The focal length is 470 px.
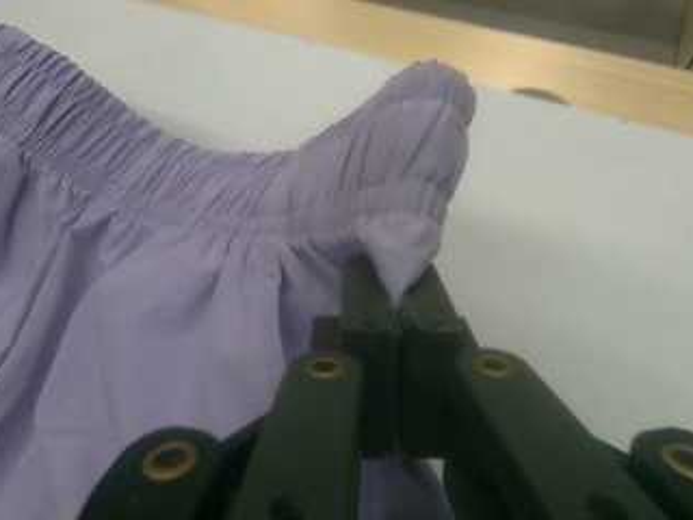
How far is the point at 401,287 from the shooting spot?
9.6cm

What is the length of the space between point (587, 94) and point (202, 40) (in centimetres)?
26.4

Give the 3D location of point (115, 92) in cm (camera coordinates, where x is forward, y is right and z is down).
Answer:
(29.8, -14.8, -10.7)

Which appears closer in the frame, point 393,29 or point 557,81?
point 557,81

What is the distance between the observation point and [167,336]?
0.138 m

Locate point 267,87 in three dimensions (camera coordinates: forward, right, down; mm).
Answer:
(293, -49, -107)

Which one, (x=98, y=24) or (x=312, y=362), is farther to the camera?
(x=98, y=24)

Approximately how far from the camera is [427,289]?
0.301ft

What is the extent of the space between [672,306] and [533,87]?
18.0 centimetres

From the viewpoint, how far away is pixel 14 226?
0.566 ft

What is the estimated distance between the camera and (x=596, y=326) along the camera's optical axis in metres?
0.194

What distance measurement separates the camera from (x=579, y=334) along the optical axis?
0.629 ft

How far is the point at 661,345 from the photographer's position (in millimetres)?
188

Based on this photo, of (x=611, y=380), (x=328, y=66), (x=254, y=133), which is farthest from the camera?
(x=328, y=66)

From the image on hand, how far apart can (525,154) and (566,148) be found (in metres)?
0.023

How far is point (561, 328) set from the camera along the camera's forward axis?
7.62 inches

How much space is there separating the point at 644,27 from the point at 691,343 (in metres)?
1.545
